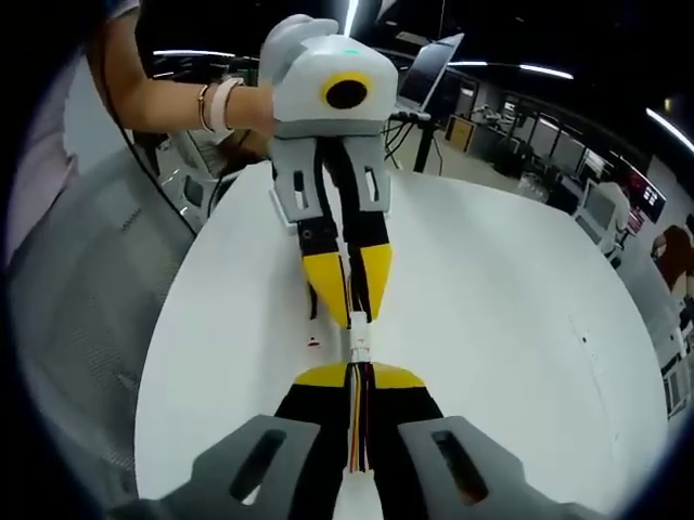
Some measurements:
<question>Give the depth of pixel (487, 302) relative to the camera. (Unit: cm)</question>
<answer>I'd say 25.3 cm.</answer>
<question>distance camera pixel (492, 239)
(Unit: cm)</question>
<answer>Approximately 36.0 cm.</answer>
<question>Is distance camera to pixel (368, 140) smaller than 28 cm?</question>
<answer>Yes</answer>
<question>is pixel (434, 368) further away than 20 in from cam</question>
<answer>No</answer>
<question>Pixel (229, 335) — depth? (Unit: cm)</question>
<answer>Roughly 18.6 cm.</answer>
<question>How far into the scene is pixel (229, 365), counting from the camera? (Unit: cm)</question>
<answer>16.5 cm.</answer>
